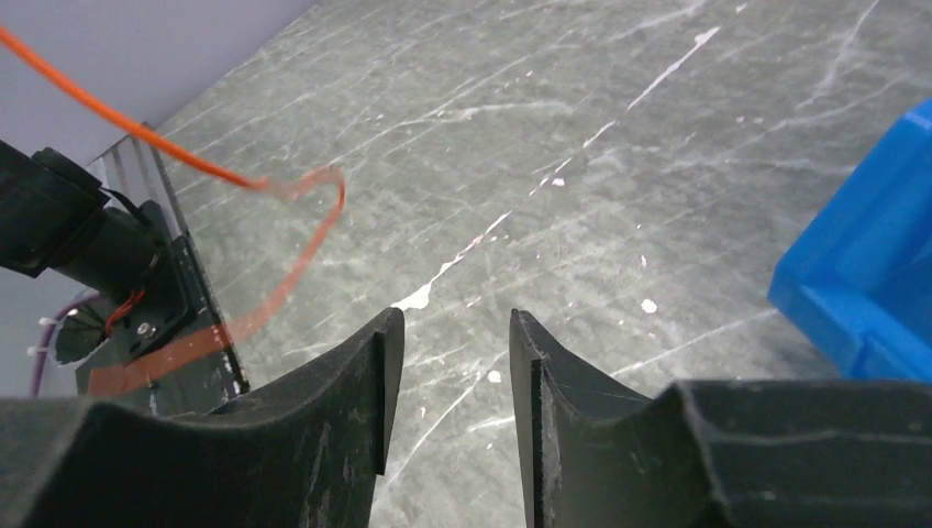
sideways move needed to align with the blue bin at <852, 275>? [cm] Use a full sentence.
In the left-right direction, the blue bin at <852, 275> is displaced from the claw by 15.8 cm to the right.

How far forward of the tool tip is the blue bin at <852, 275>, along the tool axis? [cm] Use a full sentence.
Along the tool axis, the blue bin at <852, 275> sits beyond the tool tip by 3.7 cm.

